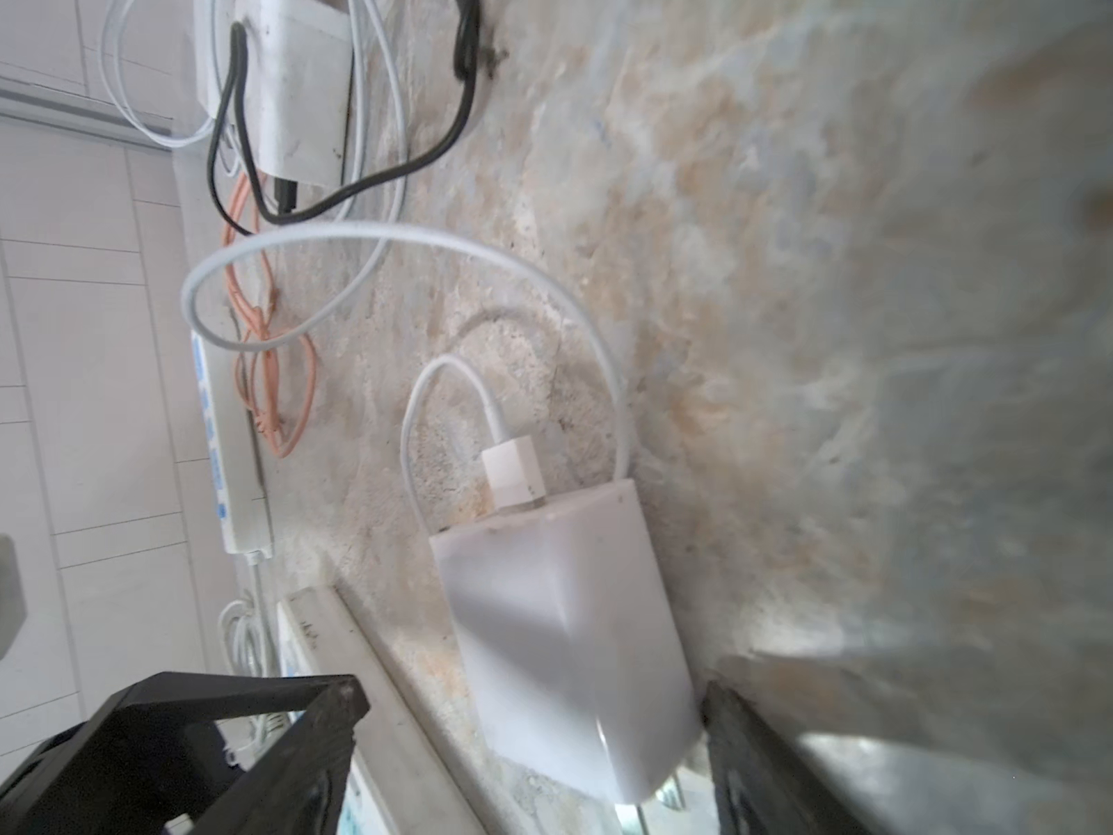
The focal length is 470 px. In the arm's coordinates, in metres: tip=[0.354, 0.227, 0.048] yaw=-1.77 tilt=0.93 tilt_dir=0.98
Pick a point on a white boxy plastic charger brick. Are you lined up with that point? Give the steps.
White boxy plastic charger brick: pixel (562, 634)
Where the gripper would land if lowered straight down: (530, 711)
Gap right in the image ≈ 0.010 m
Gap up in the image ≈ 0.020 m
Image right, in the arm's axes = (cos(yaw), sin(yaw)) = (cos(-1.77), sin(-1.77)) = (-0.198, -0.980)
Image up, in the arm's axes = (-sin(yaw), cos(yaw)) = (0.980, -0.198)
Move = gap right * image right + gap up * image up = 0.010 * (-0.198, -0.980) + 0.020 * (0.980, -0.198) = (0.018, -0.014) m
Goal = tip + move = (0.354, 0.227) + (0.018, -0.014) = (0.372, 0.213) m
Distance to move = sqrt(0.018^2 + (-0.014)^2) = 0.023 m
Lined up (within 0.02 m)? 0.023 >= 0.02, so no
